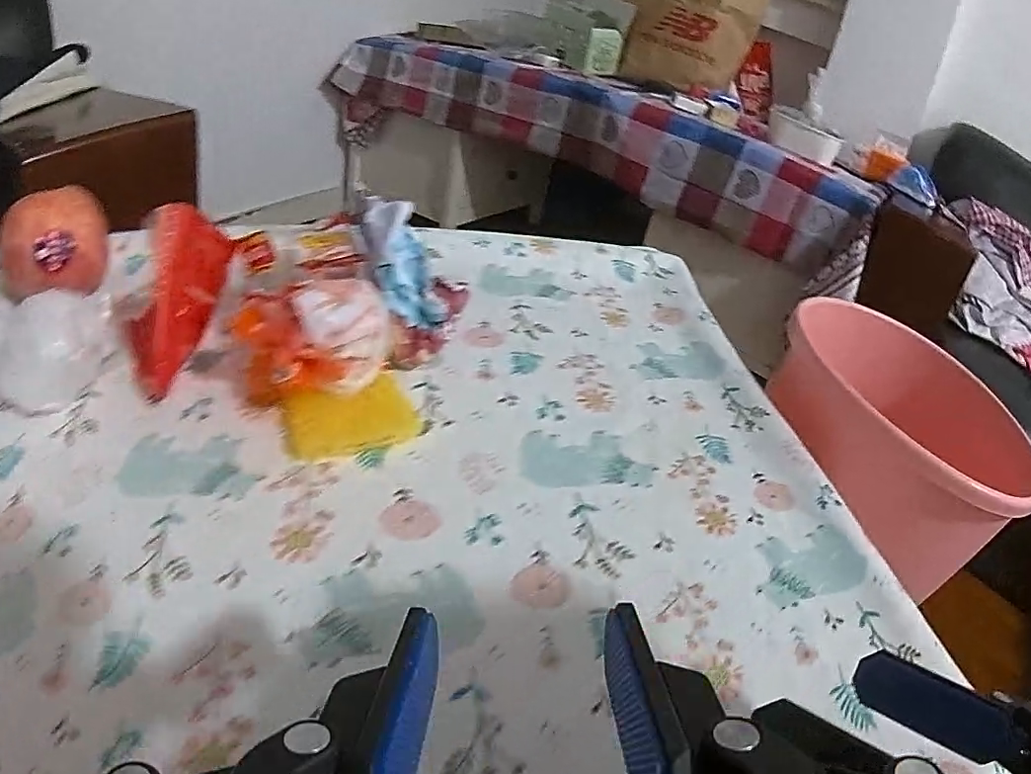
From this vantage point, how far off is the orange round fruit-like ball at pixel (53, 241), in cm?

roughly 25.2 cm

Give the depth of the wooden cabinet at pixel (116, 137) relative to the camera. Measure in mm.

roughly 378 mm

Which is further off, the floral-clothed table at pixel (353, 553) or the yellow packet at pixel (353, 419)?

the yellow packet

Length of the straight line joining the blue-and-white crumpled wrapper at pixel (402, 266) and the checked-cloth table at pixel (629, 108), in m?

roughly 0.958 m

